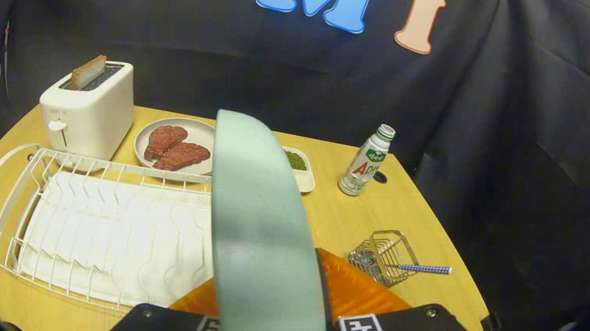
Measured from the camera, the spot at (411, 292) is 38.1 cm away.
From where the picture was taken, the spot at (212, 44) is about 60.5 cm away.
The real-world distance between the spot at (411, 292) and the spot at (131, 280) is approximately 45.8 cm.
